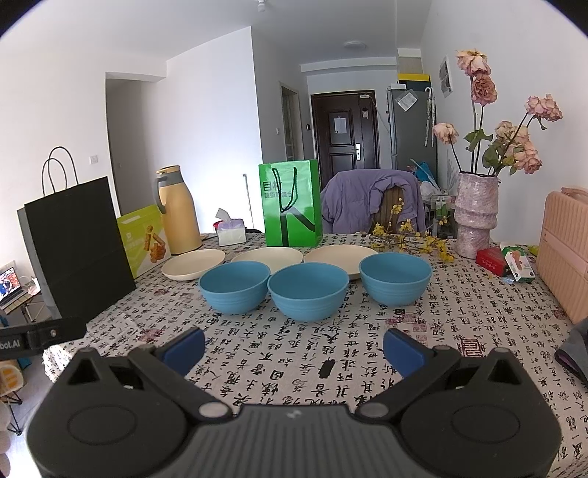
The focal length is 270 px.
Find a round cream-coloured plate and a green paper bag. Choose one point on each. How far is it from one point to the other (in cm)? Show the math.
Round cream-coloured plate: pixel (188, 266), depth ≈ 82.9 cm
Green paper bag: pixel (290, 189), depth ≈ 84.1 cm
Offset in the image plane ≈ 40.6 cm
Depth offset = 84.1 - 82.9 = 1.2 cm
Total distance = √(offset in the image plane² + depth offset²) = √(40.6² + 1.2²) = 40.6 cm
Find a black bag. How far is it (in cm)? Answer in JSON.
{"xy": [70, 229], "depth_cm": 49.6}
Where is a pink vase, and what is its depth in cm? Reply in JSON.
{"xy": [476, 203], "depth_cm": 62.1}
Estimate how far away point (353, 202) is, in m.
1.45
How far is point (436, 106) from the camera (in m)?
2.48
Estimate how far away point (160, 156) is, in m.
3.49
